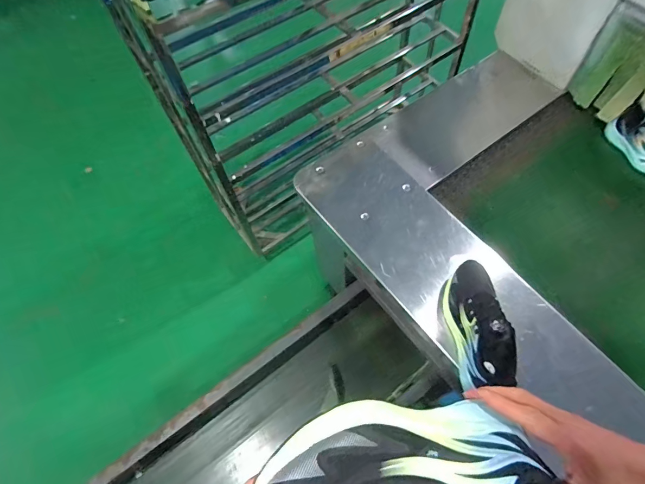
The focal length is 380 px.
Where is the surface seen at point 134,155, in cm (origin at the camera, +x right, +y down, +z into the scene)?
(-85.9, -39.6, 184.1)

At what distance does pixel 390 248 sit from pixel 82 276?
1.475m

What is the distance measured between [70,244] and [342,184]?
4.614 feet

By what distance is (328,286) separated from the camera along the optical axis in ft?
4.961

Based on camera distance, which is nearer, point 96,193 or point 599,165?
point 599,165

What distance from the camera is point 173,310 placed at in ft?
5.876

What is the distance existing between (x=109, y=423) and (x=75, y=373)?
0.256 metres

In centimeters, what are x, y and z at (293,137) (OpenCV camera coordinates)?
(-10.8, -40.8, 149.3)

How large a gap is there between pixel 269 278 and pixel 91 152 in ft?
3.353

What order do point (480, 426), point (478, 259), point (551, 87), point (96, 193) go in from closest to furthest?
point (480, 426) < point (478, 259) < point (551, 87) < point (96, 193)

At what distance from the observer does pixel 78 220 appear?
1786 mm

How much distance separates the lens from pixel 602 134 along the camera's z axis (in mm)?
976

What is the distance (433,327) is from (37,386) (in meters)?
1.622

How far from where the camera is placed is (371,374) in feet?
4.347

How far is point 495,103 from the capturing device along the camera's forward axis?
109.3 centimetres

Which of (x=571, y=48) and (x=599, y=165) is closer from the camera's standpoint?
(x=571, y=48)

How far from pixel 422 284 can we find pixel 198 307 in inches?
51.23

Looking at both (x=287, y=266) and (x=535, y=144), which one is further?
(x=287, y=266)

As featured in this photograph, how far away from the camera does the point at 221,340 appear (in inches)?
70.54

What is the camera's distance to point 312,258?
1.667 m

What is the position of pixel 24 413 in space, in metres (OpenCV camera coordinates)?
(-1.122, 0.653, 1.553)

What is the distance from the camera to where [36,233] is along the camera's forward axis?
1.731 m

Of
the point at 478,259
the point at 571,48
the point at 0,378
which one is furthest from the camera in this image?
the point at 0,378
